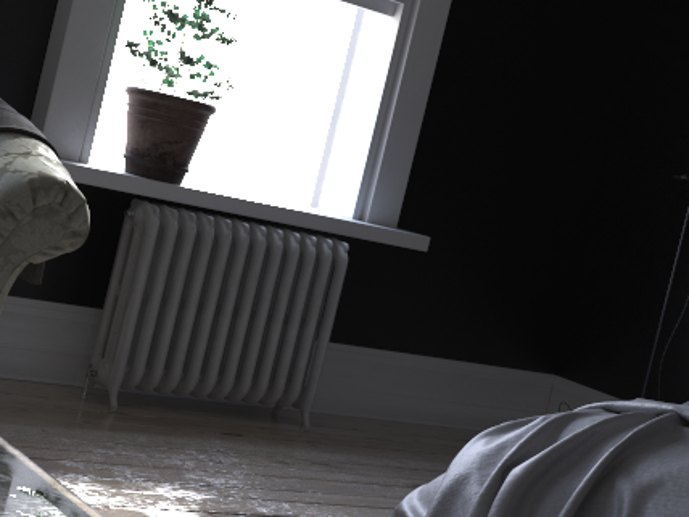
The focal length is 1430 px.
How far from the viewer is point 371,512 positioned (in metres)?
5.01

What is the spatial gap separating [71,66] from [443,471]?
2265 mm

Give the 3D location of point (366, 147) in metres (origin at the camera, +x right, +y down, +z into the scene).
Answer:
(0.10, -0.50, 6.44)

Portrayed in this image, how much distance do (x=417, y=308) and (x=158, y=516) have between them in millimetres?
2840

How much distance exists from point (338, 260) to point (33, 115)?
1459 mm

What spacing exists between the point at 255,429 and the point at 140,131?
132cm

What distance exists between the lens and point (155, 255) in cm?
564

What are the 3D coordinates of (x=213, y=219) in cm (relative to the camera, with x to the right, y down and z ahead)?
(-53, -15, 568)

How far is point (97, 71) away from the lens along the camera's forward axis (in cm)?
550

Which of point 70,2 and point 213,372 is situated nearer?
point 70,2

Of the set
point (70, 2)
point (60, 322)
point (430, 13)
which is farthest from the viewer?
point (430, 13)

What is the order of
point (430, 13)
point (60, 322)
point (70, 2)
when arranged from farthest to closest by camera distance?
1. point (430, 13)
2. point (60, 322)
3. point (70, 2)

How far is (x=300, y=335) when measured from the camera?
20.2ft

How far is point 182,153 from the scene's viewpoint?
562cm

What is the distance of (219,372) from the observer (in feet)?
19.5

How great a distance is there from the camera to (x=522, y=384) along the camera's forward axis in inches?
292

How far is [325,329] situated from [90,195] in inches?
45.9

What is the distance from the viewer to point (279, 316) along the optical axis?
5.97 meters

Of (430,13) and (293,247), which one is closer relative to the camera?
(293,247)

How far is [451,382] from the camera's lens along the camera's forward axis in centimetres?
713

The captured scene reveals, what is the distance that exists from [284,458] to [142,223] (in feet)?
3.48

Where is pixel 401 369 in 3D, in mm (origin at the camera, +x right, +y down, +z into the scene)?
(267, 528, 6916)
